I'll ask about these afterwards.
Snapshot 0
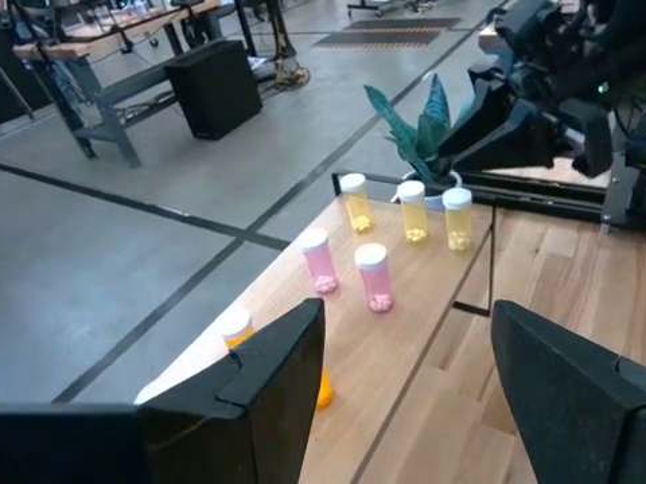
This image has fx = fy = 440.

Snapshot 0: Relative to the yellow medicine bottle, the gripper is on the left.
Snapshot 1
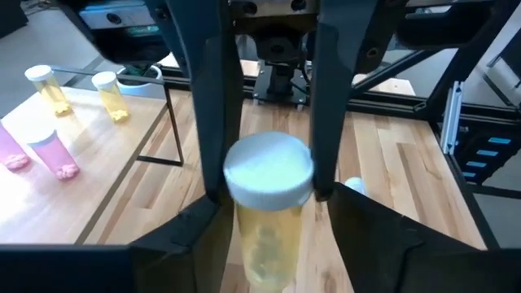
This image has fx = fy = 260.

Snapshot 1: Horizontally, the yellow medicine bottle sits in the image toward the left.
